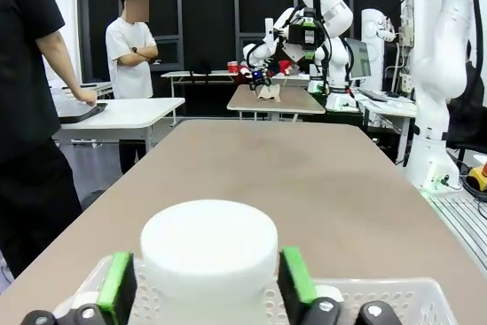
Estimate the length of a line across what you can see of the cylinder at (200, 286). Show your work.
True span ≈ 4.1 cm
Edges: (155, 287), (265, 285)
Apparent span = sqrt((265 - 155)^2 + (287 - 285)^2) = 110 px
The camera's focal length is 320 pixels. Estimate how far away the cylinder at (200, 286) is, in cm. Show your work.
Depth = focal length * true span / apparent span = 320 * 4.1 / 110 = 11.9 cm
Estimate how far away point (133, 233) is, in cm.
42.6
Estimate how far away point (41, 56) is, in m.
0.92
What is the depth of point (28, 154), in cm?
89.6
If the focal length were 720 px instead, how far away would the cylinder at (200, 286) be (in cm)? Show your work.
Depth = focal length * true span / apparent span = 720 * 4.1 / 110 = 26.8 cm
